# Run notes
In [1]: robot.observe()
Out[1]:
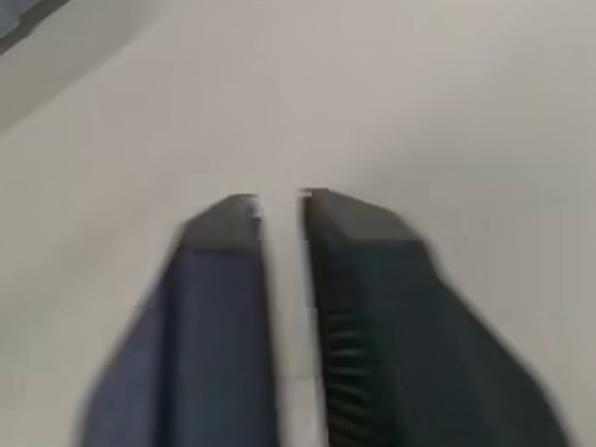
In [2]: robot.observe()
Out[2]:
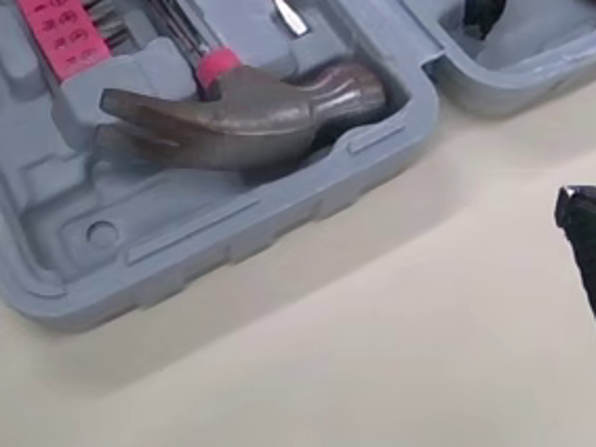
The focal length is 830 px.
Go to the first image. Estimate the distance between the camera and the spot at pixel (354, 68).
About 16.2 cm.
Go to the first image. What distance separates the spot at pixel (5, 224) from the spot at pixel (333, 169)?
Around 6.7 cm.
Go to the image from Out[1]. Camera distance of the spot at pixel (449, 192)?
15.5 cm.
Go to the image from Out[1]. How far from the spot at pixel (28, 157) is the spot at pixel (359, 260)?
Straight line: 10.9 cm.
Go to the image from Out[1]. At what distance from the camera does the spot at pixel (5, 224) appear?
That's 16.5 cm.
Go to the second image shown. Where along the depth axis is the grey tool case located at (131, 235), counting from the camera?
Its depth is about 21.0 cm.
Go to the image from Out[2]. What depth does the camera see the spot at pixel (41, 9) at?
The spot at pixel (41, 9) sits about 22.8 cm away.
